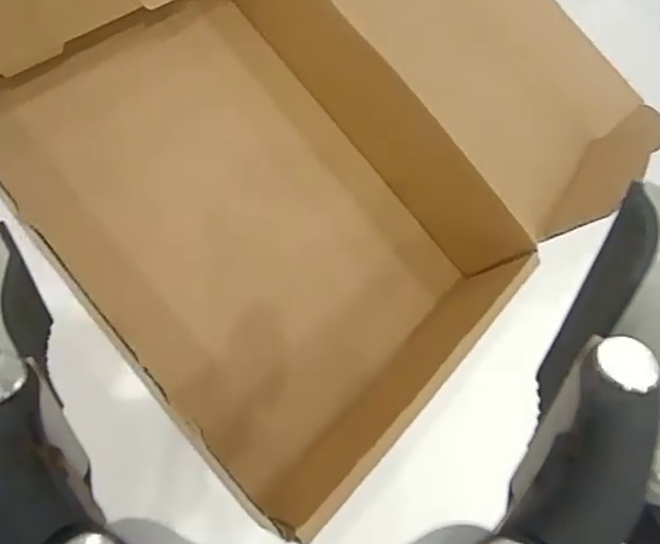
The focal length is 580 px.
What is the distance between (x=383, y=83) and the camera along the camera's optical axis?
13.84 inches

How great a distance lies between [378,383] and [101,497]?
0.529 ft

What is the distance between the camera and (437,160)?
0.359 m

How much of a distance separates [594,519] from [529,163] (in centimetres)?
35.1

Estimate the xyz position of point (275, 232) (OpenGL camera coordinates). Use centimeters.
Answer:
(-3.0, 2.4, -35.7)

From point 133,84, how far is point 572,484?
335 millimetres

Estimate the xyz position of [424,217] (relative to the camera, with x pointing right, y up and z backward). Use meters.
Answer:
(0.067, 0.037, -0.391)

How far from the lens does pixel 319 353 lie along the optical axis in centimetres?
35.1

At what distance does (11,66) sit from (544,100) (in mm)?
388

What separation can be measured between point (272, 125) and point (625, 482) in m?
0.331

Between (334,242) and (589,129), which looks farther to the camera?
(589,129)

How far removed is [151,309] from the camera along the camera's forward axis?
316 millimetres

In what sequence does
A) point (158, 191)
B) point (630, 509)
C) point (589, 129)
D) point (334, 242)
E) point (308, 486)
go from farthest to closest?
1. point (589, 129)
2. point (334, 242)
3. point (158, 191)
4. point (308, 486)
5. point (630, 509)

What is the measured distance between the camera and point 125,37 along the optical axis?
0.344 metres

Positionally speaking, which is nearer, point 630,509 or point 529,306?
point 630,509

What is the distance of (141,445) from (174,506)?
0.112ft

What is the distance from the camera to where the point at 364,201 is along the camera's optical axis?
38.8 centimetres

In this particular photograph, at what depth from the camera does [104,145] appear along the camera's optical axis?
32.4cm

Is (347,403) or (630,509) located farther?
(347,403)

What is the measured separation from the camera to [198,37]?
0.366m

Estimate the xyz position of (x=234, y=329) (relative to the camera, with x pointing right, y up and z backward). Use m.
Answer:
(-0.051, -0.032, -0.333)

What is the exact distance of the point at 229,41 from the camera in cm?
37.5

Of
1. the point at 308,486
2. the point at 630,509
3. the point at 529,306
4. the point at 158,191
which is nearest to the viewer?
the point at 630,509
